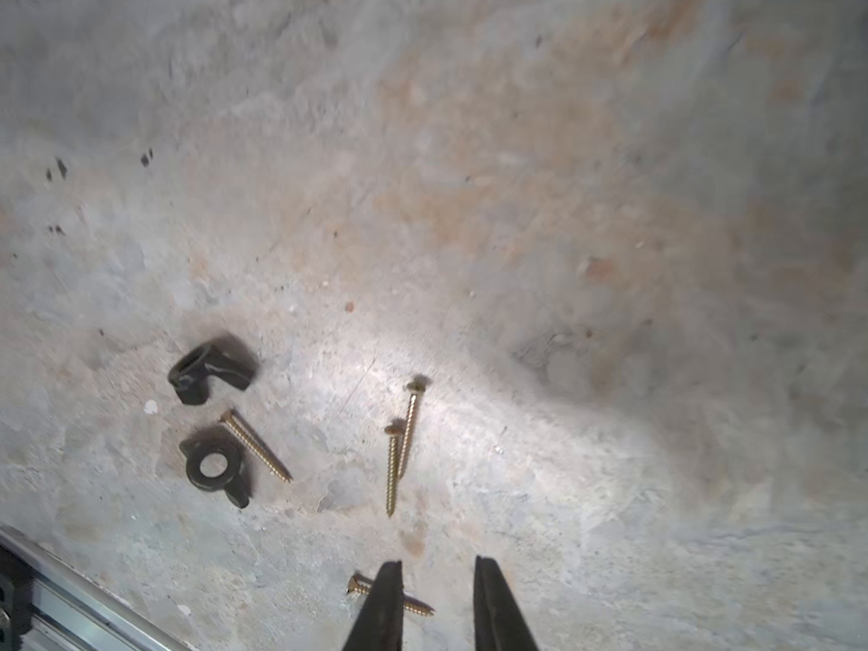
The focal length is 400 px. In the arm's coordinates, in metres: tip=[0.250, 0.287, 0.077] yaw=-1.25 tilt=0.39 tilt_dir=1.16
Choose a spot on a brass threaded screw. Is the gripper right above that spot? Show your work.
Brass threaded screw: pixel (231, 419)
Where the gripper would land: (482, 459)
Error right in the picture ≈ -0.111 m
Error up in the picture ≈ 0.005 m
Picture right, in the arm's axes = (cos(yaw), sin(yaw)) = (cos(-1.25), sin(-1.25)) = (0.315, -0.949)
Picture up, in the arm's axes = (-sin(yaw), cos(yaw)) = (0.949, 0.315)
Move = error right × picture right + error up × picture up = -0.111 × (0.315, -0.949) + 0.005 × (0.949, 0.315) = (-0.030, 0.107) m
New position = tip + move = (0.250, 0.287) + (-0.030, 0.107) = (0.220, 0.394) m
Distance to move = √((-0.030)² + 0.107²) = 0.111 m
Lined up (within 0.02 m)? 0.111 ≥ 0.02, so no
